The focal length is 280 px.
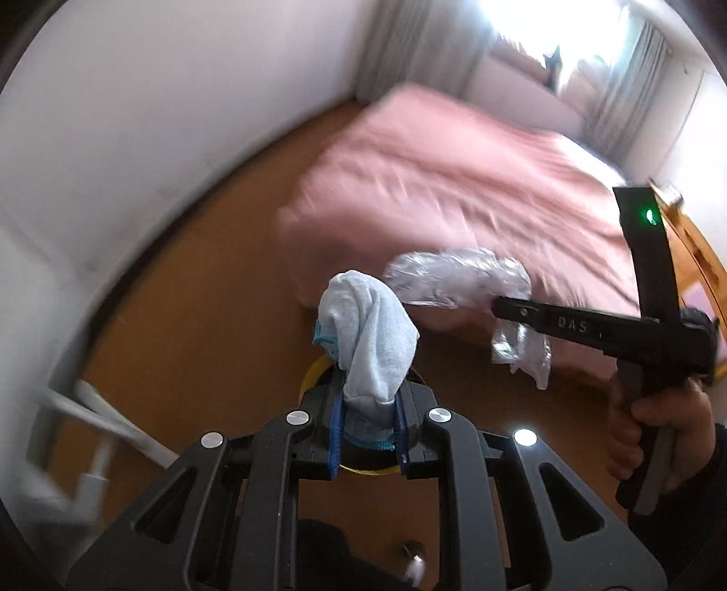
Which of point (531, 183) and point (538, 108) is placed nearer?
point (531, 183)

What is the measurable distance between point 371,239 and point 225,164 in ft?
3.34

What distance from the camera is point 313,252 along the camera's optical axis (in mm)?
502

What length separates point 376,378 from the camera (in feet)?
0.33

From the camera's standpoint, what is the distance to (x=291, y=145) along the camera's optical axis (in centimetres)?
153.1

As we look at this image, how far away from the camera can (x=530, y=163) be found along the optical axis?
4.452 ft

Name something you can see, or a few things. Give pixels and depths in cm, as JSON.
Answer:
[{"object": "pink bedcover", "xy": [455, 181], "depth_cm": 75.0}, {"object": "crumpled pale blue mask", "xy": [370, 337], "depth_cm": 10.9}, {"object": "white wall", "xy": [159, 113], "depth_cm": 53.6}, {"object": "brown wooden floor", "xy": [218, 295], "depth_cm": 82.4}]

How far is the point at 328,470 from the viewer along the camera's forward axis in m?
0.07

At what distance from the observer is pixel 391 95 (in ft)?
4.25

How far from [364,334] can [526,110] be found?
317.3 centimetres

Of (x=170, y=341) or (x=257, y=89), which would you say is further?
(x=257, y=89)

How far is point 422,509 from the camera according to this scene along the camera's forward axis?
0.59 meters

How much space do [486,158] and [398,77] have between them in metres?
1.92

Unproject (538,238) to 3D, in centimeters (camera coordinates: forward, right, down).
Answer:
(72.7, 53.2, -18.0)

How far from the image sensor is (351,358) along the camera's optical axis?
0.360 feet

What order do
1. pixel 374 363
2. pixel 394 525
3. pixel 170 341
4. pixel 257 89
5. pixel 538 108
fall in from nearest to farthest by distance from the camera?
pixel 374 363 < pixel 394 525 < pixel 170 341 < pixel 257 89 < pixel 538 108

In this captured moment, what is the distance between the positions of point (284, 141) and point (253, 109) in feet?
1.68

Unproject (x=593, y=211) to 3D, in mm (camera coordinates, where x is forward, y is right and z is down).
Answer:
(1214, 1386, -523)
